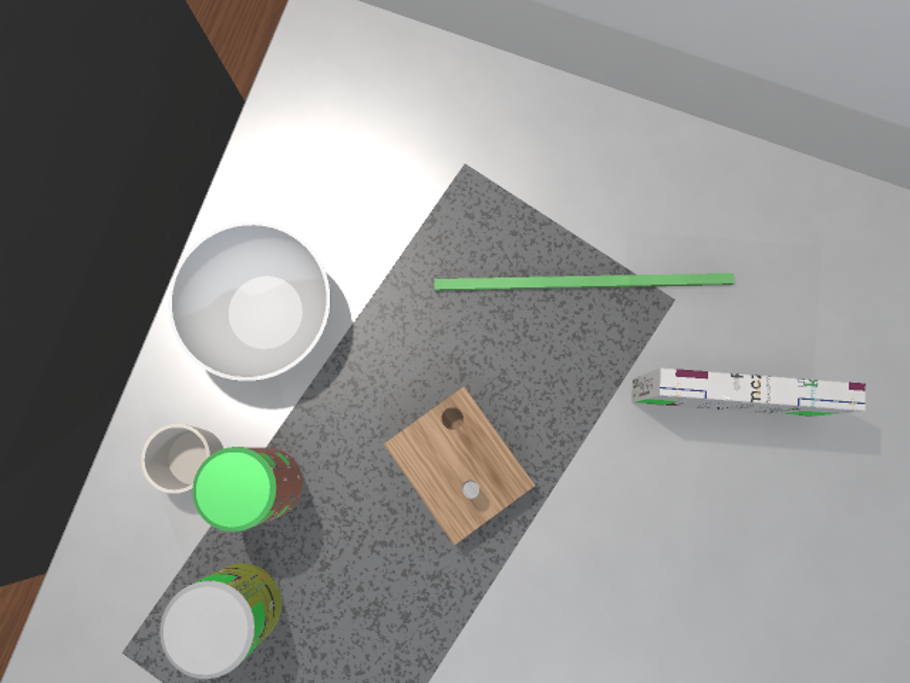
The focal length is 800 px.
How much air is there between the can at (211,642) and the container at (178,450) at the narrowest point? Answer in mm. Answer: about 74 mm
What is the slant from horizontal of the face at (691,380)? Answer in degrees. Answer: about 0 degrees
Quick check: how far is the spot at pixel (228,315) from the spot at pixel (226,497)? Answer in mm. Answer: about 206 mm
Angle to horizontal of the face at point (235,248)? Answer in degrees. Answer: about 63 degrees
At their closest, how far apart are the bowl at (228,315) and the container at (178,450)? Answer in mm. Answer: about 51 mm
